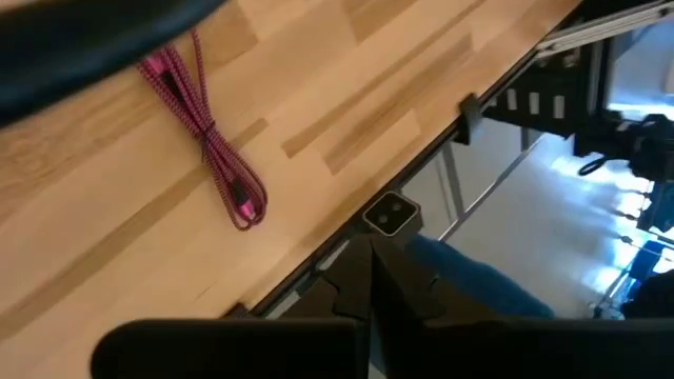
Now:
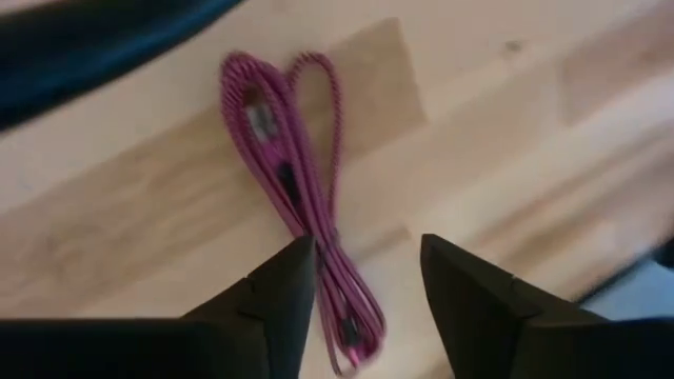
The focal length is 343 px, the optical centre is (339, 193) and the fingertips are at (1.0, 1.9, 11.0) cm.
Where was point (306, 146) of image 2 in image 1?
[179, 61]
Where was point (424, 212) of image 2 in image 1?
[276, 104]
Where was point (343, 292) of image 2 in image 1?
[228, 163]
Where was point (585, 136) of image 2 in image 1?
[373, 48]
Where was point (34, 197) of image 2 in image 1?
out of view
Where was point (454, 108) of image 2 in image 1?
[276, 32]
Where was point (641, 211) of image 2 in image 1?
[431, 101]
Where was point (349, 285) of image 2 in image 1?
[231, 159]
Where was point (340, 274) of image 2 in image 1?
[223, 150]
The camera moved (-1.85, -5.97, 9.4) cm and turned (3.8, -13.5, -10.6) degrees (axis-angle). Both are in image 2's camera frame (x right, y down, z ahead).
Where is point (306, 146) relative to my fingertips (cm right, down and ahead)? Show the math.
Match in image 1: (179, 61)
Lens distortion: small
Corrected for the turn = (179, 61) rotated by (-3.8, 13.5, 10.6) degrees = (293, 77)
Parallax in y = 77 − 146 = -69 px
Pixels from centre = 77 − 193 = -116 px
Depth = (focal length × move down − pixels from centre × move ahead) ÷ parallax = (343 × (-5.97) − (-116) × 9.4) ÷ (-69) = (-2047.71 − (-1090.4)) ÷ (-69) = -957.31 ÷ (-69) = 13.9 cm
Right of the camera = (x − centre x) × depth ÷ focal length = (306 − 339) × 13.9 ÷ 343 = -1.3 cm
Down from the camera = (y − centre y) × depth ÷ focal length = (146 − 193) × 13.9 ÷ 343 = -1.9 cm
From the fingertips = (right, down, depth) − fingertips = (-1.3, -1.9, 13.9) − (1.0, 1.9, 11.0) = (-2.3, -3.8, 2.9) cm
If I closed now, would that point be between the fingertips? no
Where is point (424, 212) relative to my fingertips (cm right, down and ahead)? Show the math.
Match in image 1: (276, 104)
Lens distortion: small
Corrected for the turn = (276, 104) rotated by (-3.8, 13.5, 10.6) degrees = (372, 126)
Parallax in y = 126 − 212 = -86 px
Pixels from centre = 126 − 193 = -67 px
Depth = (focal length × move down − pixels from centre × move ahead) ÷ parallax = (343 × (-5.97) − (-67) × 9.4) ÷ (-86) = (-2047.71 − (-629.8)) ÷ (-86) = -1417.91 ÷ (-86) = 16.5 cm
Right of the camera = (x − centre x) × depth ÷ focal length = (424 − 339) × 16.5 ÷ 343 = 4.1 cm
Down from the camera = (y − centre y) × depth ÷ focal length = (212 − 193) × 16.5 ÷ 343 = 0.9 cm
From the fingertips = (right, down, depth) − fingertips = (4.1, 0.9, 16.5) − (1.0, 1.9, 11.0) = (3.1, -1.0, 5.5) cm
If I closed now, would that point be between the fingertips? no
